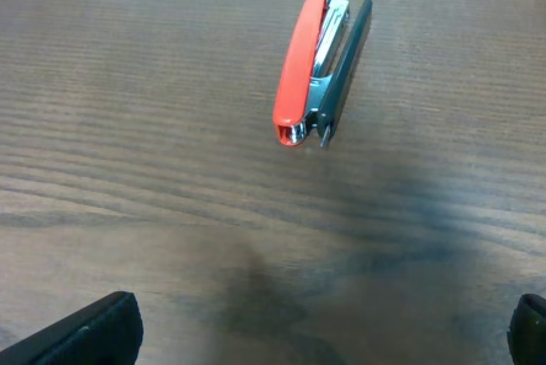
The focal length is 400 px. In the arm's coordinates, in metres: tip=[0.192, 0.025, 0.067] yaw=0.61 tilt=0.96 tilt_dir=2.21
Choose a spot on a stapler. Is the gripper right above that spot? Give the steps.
Stapler: pixel (319, 69)
Spot straight below the gripper: (328, 347)
Error right in the image ≈ -0.004 m
Error up in the image ≈ 0.134 m
Image right, in the arm's axes = (cos(yaw), sin(yaw)) = (cos(0.61), sin(0.61)) = (0.820, 0.573)
Image up, in the arm's axes = (-sin(yaw), cos(yaw)) = (-0.573, 0.820)
Move = error right × image right + error up × image up = -0.004 × (0.820, 0.573) + 0.134 × (-0.573, 0.820) = (-0.080, 0.108) m
Goal = tip + move = (0.192, 0.025) + (-0.080, 0.108) = (0.112, 0.133) m
Length of the move = √((-0.080)² + 0.108²) = 0.134 m
Lined up (within 0.02 m)? 0.134 ≥ 0.02, so no
